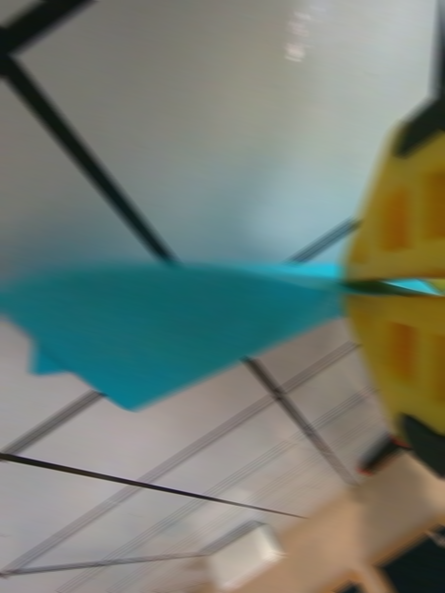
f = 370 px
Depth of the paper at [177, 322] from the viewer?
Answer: Approximately 5.3 in.
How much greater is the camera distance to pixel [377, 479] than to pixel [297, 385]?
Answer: Around 17.2 in, I think.
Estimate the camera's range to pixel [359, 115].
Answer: Estimated at 4.2 in.
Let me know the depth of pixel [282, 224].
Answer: 4.9 in.
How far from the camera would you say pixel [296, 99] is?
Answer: That's 3.7 in.
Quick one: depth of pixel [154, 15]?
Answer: Approximately 2.8 in.
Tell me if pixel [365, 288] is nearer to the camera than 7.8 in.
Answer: yes
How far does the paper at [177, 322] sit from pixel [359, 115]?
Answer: I'd say 3.5 in.
